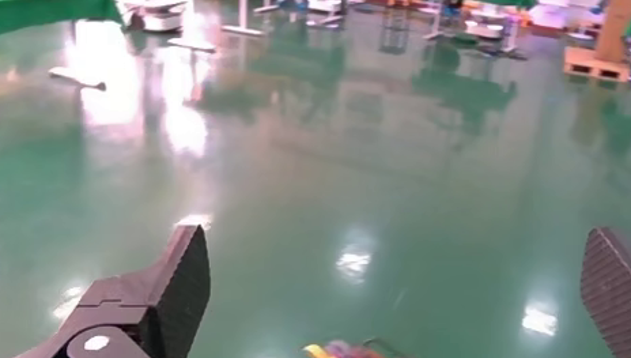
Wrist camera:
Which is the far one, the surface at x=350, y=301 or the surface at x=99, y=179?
surface at x=99, y=179
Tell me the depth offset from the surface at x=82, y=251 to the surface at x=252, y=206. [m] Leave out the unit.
0.32
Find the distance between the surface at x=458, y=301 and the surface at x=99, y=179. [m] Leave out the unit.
1.40
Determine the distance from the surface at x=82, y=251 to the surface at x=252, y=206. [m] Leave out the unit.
0.61
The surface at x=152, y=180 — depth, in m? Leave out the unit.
2.32
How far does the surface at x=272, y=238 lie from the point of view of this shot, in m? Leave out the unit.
2.07
